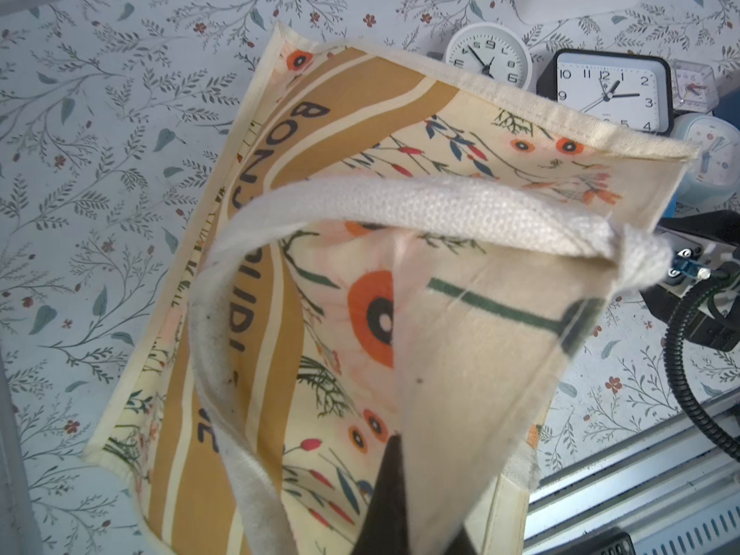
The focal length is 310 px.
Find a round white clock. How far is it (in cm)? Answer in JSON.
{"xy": [485, 49], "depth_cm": 38.4}
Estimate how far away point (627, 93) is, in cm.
37.3
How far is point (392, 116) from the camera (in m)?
0.191
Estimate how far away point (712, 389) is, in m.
0.371
